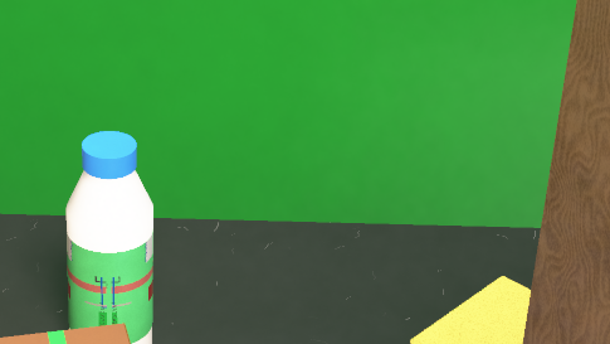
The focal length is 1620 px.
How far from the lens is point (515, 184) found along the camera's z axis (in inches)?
51.25

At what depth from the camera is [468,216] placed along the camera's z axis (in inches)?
51.82

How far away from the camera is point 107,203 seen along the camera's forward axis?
0.895m

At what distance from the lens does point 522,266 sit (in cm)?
106.0

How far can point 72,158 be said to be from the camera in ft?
4.179

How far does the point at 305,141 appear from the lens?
1274 mm

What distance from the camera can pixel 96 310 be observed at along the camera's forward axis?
92.7cm
